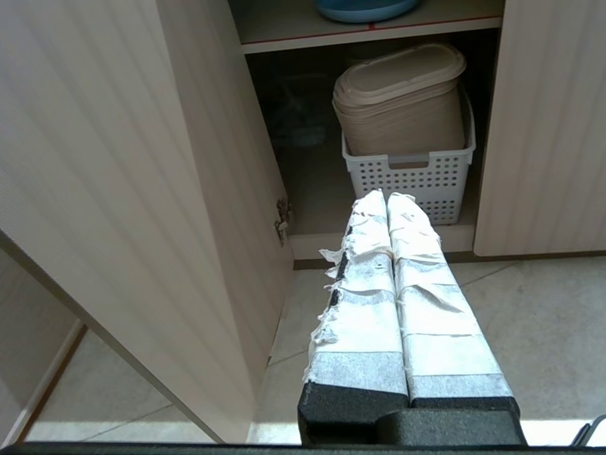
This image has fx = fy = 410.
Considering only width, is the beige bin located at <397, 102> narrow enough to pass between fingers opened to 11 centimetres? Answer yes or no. No
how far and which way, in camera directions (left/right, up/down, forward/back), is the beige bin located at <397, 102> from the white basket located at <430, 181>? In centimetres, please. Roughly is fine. 8 centimetres left / 13 centimetres up / 10 centimetres back
